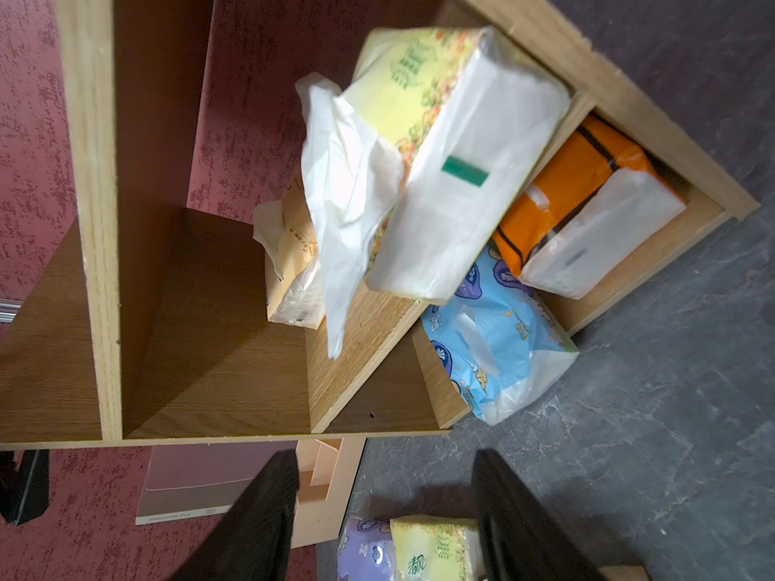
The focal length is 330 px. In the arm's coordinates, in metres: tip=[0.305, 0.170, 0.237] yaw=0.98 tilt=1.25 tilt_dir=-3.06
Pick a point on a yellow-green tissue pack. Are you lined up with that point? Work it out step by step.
Yellow-green tissue pack: pixel (435, 550)
Going straight down, the gripper lands at: (717, 447)
Gap right in the image ≈ -0.205 m
Gap up in the image ≈ -0.092 m
Image right, in the arm's axes = (cos(yaw), sin(yaw)) = (cos(0.98), sin(0.98)) = (0.557, 0.830)
Image up, in the arm's axes = (-sin(yaw), cos(yaw)) = (-0.830, 0.557)
Move = gap right × image right + gap up × image up = -0.205 × (0.557, 0.830) + (-0.092) × (-0.830, 0.557) = (-0.038, -0.221) m
New position = tip + move = (0.305, 0.170) + (-0.038, -0.221) = (0.267, -0.051) m
Distance to move = √((-0.038)² + (-0.221)²) = 0.224 m
Lined up (within 0.02 m)? 0.224 ≥ 0.02, so no
